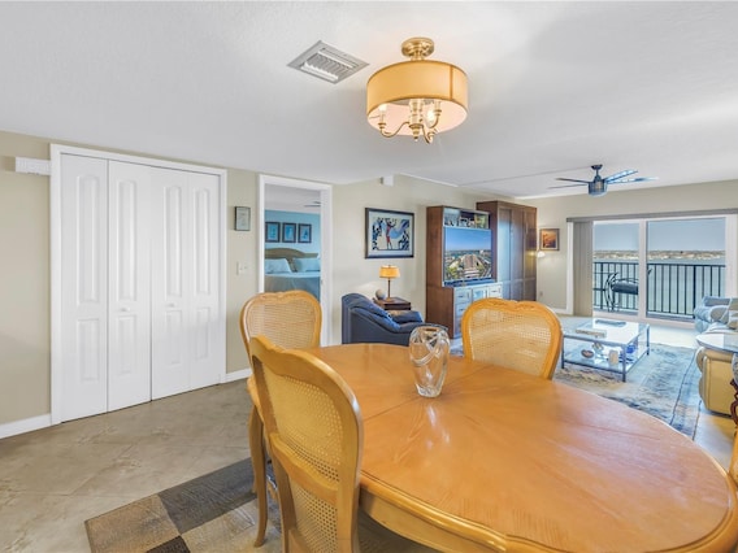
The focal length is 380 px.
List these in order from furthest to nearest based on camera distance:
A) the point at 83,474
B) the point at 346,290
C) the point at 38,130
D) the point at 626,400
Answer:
the point at 346,290 → the point at 626,400 → the point at 38,130 → the point at 83,474

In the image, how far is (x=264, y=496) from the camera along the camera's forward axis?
173 cm

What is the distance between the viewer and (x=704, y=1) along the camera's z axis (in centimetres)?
144

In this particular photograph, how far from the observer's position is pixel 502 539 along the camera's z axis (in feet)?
2.32

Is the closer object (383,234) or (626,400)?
(626,400)

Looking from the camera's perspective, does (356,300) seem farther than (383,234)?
No

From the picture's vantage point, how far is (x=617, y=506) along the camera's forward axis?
79 cm

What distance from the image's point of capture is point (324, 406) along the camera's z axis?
0.88 meters

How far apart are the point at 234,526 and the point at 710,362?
3.58m

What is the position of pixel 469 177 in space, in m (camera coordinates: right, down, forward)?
(1.43, -1.41, 5.41)

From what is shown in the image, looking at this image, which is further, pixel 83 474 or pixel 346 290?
pixel 346 290

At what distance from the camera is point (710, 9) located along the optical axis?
1480 mm

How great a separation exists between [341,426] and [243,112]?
2.20 m

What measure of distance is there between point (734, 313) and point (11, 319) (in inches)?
254

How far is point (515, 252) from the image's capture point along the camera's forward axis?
7.19 meters

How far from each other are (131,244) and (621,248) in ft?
26.0

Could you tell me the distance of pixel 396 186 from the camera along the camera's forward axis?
5554 millimetres

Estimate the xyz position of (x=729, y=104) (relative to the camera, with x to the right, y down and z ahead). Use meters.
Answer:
(2.38, -1.14, 2.53)

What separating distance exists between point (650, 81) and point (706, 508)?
7.26 ft

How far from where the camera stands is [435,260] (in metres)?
5.84

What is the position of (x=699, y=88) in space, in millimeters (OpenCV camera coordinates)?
(1932, -1097, 2236)

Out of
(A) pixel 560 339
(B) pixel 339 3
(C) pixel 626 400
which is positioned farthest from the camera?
(C) pixel 626 400

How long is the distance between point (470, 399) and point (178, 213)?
3.21 m
